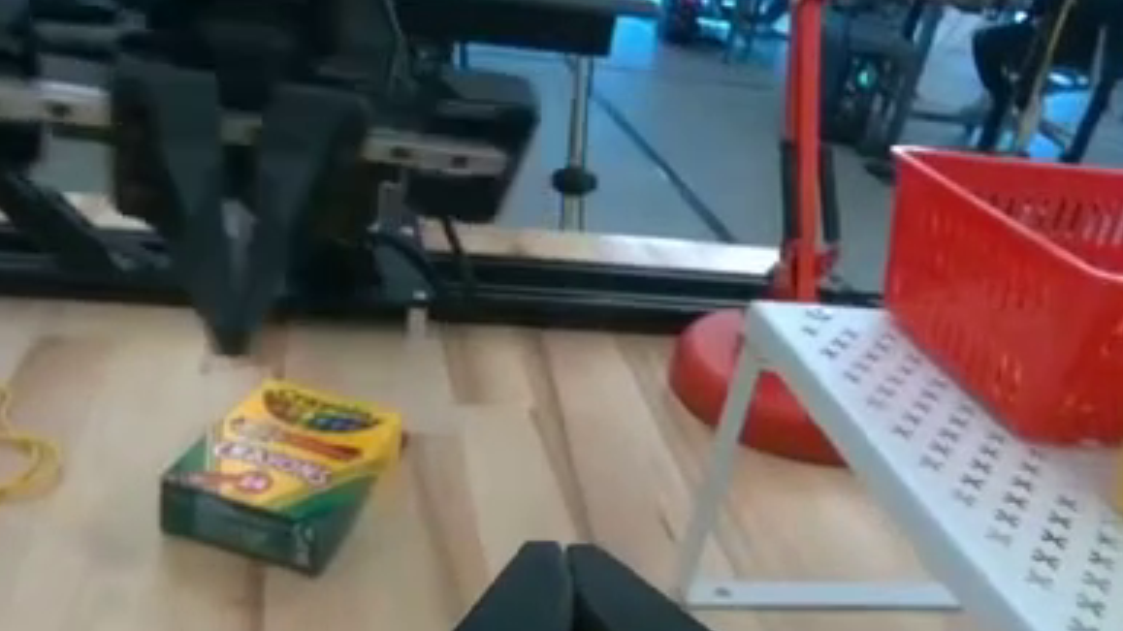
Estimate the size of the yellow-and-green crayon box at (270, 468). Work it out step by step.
Real span ≈ 7.9 cm
Endpoints: (192, 446), (368, 496)
Apparent span = √((368 − 192)² + (496 − 446)²) = 183 px
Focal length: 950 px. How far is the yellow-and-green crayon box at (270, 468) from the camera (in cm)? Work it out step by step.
Distance from the camera = focal length × real span ÷ apparent span = 950 × 7.9 ÷ 183 = 41.0 cm
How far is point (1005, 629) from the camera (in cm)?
21.1
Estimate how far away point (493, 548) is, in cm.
42.2
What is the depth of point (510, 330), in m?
0.616
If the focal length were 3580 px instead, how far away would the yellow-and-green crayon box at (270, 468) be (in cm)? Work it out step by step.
Distance from the camera = focal length × real span ÷ apparent span = 3580 × 7.9 ÷ 183 = 154.5 cm
